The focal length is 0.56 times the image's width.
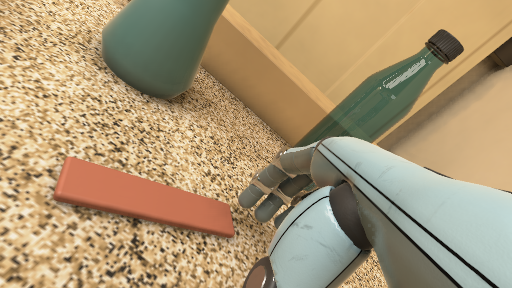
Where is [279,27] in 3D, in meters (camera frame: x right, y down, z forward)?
(0.061, -0.302, 0.760)

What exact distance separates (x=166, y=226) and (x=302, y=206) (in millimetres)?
130

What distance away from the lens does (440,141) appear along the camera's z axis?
28.47 inches

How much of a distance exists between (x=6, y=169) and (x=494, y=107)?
839 mm

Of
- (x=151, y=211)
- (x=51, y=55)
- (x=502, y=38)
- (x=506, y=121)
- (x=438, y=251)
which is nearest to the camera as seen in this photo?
(x=438, y=251)

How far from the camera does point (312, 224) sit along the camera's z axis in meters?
0.103

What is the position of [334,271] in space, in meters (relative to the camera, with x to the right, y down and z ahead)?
(0.027, 0.044, 0.101)

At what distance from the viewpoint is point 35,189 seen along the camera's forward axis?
16.4 centimetres

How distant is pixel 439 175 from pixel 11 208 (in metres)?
0.191

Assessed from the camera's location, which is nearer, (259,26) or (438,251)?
(438,251)

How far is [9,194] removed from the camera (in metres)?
0.154

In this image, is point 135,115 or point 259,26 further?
point 259,26

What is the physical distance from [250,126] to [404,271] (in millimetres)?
362

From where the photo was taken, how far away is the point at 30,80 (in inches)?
8.37

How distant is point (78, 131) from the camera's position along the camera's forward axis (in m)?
0.211

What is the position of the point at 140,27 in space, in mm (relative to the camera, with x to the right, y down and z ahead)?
(-105, -105, 266)

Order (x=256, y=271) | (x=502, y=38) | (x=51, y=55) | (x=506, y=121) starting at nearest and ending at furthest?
(x=256, y=271), (x=51, y=55), (x=506, y=121), (x=502, y=38)

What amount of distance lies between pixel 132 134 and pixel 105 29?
11.6 centimetres

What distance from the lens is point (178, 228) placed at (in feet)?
0.697

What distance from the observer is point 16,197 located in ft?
0.508

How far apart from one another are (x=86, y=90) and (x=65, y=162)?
8.9cm

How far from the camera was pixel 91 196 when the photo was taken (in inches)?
6.88

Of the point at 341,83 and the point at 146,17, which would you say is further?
the point at 341,83
